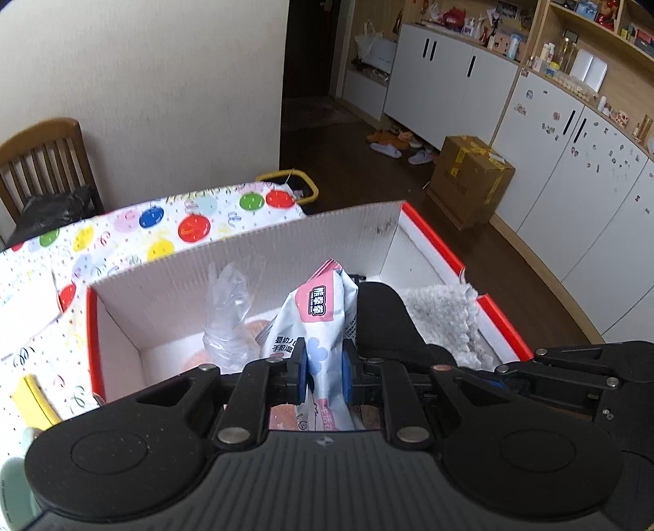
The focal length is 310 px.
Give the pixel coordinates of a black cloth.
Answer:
[384, 322]

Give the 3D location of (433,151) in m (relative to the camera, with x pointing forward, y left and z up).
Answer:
(2.090, -0.826, 0.915)

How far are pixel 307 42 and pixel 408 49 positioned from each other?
1.003m

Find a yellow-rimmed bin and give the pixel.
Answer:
(292,184)

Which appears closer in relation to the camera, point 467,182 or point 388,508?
point 388,508

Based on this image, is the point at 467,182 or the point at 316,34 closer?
the point at 467,182

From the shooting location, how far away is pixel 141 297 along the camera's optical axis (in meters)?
0.210

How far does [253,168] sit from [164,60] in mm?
608

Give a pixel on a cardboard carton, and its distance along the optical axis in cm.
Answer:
[469,179], 144.9 cm

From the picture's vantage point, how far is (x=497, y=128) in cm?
141.6

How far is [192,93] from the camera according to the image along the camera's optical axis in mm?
851

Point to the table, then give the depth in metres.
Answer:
(135, 228), 0.359 metres

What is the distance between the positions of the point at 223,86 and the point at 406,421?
1.139 m

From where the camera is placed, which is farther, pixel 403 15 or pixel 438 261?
pixel 403 15

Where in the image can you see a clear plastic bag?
[230, 310]

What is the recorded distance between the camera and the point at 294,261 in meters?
0.270

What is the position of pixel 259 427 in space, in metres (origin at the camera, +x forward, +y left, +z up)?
(0.061, 0.014, -0.034)

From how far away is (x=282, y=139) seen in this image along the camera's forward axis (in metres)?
2.078

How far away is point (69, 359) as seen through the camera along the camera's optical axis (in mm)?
233

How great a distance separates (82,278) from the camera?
0.973 feet

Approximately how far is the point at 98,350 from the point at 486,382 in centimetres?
21.2

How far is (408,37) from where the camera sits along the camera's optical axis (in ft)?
5.431
